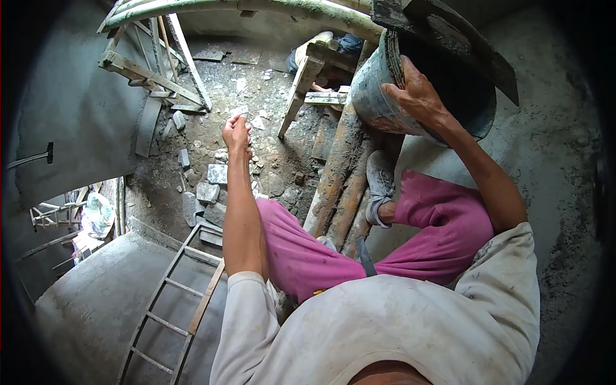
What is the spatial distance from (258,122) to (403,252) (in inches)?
78.05

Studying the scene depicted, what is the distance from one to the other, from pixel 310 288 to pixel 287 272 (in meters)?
0.067

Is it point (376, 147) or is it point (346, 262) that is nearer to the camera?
point (346, 262)

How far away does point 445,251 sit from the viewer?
27.4 cm

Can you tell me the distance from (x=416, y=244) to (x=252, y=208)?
0.338 metres

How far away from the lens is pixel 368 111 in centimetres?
50.5

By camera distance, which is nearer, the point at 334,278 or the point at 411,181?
the point at 334,278

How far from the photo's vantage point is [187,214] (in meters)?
2.048

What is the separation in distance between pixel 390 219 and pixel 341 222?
0.197 meters

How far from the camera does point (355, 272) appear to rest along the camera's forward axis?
0.391 metres

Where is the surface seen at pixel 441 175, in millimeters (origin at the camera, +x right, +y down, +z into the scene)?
(647, -104, 798)

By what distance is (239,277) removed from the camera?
27.3cm

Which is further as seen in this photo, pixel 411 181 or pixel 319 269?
pixel 411 181

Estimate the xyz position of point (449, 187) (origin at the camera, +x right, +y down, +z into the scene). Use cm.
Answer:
(26.7, -1.6, 30.2)

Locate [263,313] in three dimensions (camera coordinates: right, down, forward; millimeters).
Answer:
(-64, 169, 244)

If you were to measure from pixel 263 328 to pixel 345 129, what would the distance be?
23.71 inches

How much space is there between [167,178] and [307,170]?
1820 mm

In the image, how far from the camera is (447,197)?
302mm

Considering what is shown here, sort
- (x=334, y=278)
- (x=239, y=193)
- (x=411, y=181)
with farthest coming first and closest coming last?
(x=411, y=181), (x=334, y=278), (x=239, y=193)

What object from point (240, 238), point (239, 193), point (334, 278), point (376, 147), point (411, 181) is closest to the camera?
point (240, 238)

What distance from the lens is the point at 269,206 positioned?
410 millimetres

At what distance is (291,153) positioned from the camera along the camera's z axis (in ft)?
6.836

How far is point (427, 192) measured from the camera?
14.67 inches
